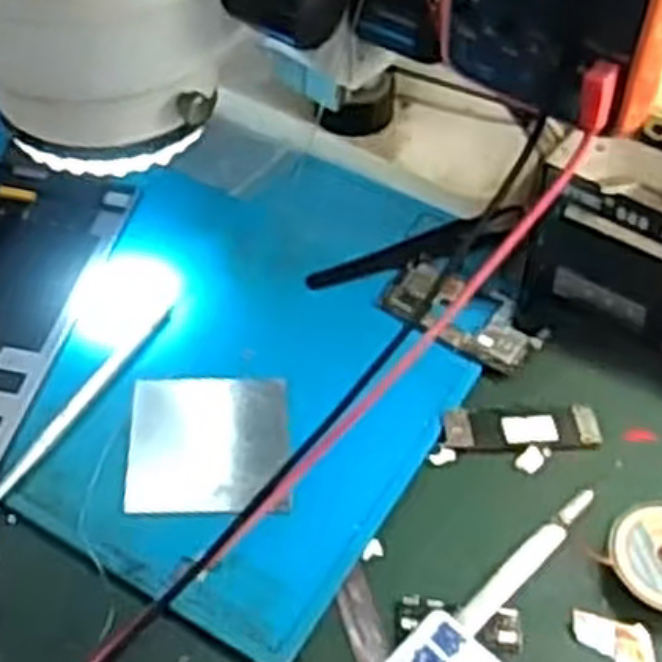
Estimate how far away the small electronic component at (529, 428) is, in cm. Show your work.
Opposite edges: (440, 433), (600, 428)
Actual size ≈ 6.8 cm
Apparent size = √((600 - 440)² + (433 - 428)²) = 160 px
Focal length ≈ 1110 px
Distance = focal length · actual size / apparent size = 1110 · 6.8 / 160 = 47.2 cm
